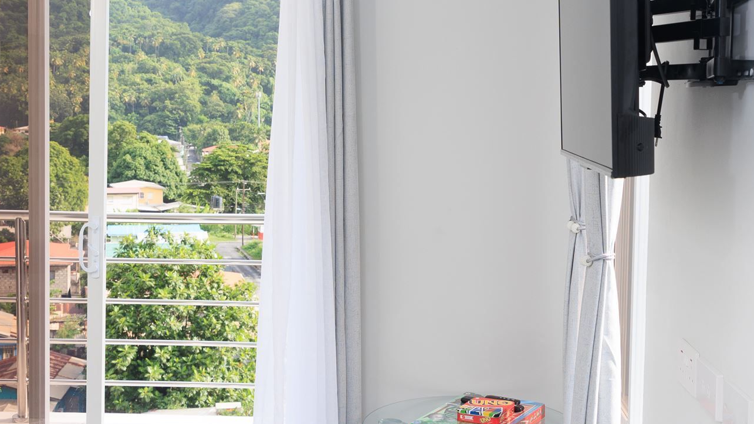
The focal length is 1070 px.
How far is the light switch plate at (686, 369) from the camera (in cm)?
217.2
